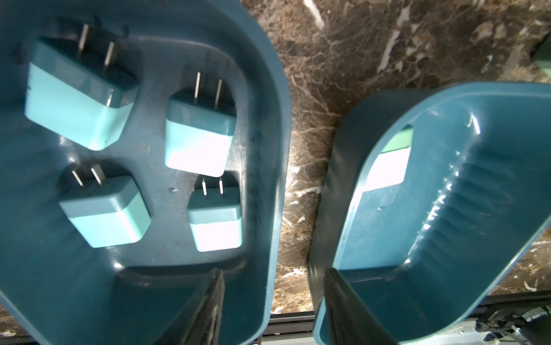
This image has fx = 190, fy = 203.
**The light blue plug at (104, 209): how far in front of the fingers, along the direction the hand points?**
around 5 centimeters

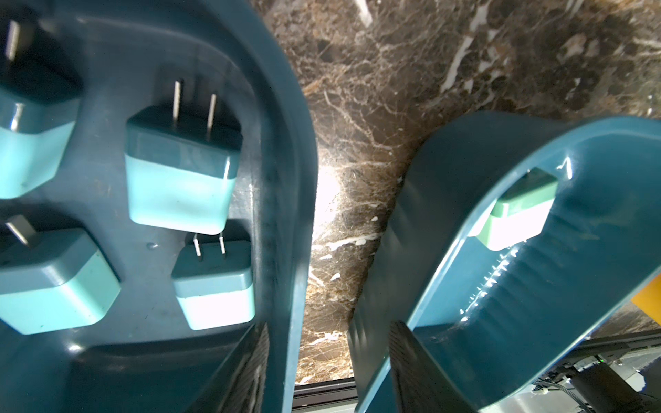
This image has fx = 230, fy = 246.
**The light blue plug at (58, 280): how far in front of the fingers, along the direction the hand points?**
around 2 centimeters

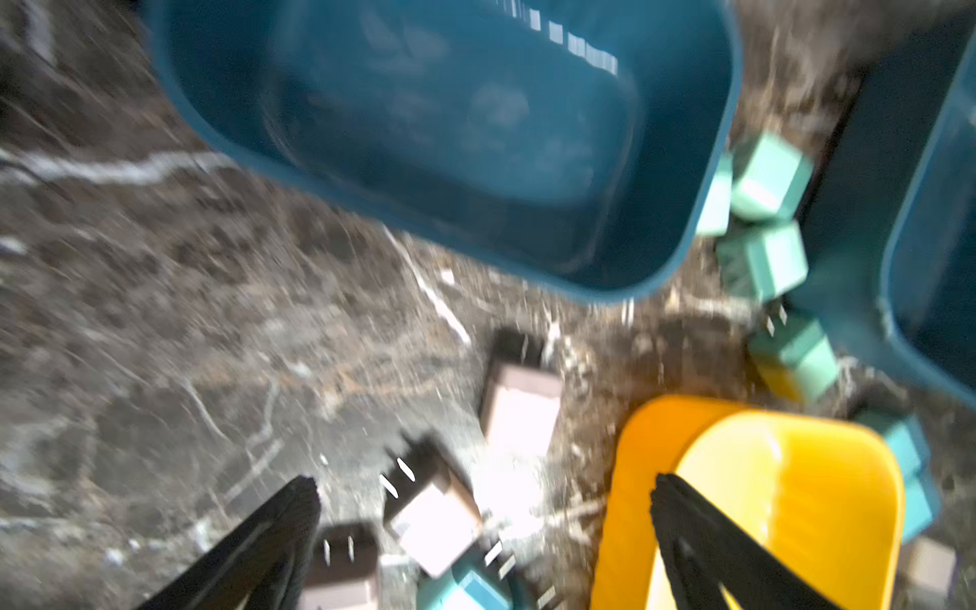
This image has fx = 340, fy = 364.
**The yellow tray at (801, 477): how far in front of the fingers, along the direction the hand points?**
around 10 centimeters

